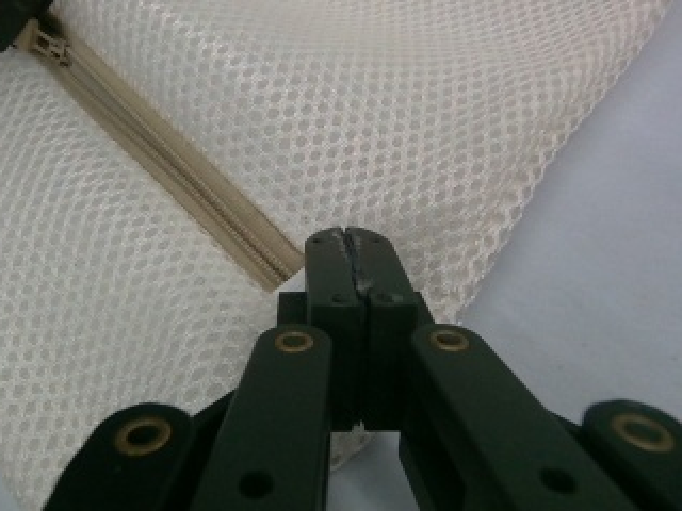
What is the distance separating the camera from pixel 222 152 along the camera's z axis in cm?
11.2

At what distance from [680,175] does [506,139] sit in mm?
58

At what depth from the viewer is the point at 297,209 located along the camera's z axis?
0.340 feet

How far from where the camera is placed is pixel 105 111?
0.125 metres

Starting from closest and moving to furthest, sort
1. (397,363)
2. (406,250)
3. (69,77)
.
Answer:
(397,363), (406,250), (69,77)

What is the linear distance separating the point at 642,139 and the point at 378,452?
11.4 centimetres

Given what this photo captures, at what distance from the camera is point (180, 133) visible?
118mm

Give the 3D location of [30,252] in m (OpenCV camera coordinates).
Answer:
(-0.072, -0.001, 0.104)

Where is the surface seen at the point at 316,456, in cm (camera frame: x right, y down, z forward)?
(-0.3, 2.2, 5.0)

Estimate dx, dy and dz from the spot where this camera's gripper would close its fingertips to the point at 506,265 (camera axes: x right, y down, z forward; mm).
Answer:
(38, -4, 4)

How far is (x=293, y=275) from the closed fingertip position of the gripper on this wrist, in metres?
0.020

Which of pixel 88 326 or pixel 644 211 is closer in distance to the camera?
pixel 88 326

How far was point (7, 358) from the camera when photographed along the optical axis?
9.4cm

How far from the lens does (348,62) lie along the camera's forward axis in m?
0.118

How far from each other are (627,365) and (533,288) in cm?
2.5

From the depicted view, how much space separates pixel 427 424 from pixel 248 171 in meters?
0.070

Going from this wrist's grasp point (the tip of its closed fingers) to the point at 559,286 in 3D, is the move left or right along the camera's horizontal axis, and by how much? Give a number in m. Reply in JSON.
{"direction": "right", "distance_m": 0.050}

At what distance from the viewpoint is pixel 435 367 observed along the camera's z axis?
64 millimetres

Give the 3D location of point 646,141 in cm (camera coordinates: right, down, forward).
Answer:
(8.5, -3.2, 13.3)

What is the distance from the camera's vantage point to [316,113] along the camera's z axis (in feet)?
0.355

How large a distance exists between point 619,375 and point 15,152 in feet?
0.526

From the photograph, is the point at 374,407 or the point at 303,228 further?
the point at 303,228

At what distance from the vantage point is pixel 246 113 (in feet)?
0.359

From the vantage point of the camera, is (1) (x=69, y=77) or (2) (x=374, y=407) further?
(1) (x=69, y=77)

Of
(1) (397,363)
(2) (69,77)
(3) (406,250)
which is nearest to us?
(1) (397,363)

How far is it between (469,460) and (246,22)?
0.379 feet

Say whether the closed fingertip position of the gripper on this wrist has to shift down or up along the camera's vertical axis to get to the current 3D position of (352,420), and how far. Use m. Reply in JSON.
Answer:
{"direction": "down", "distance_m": 0.021}
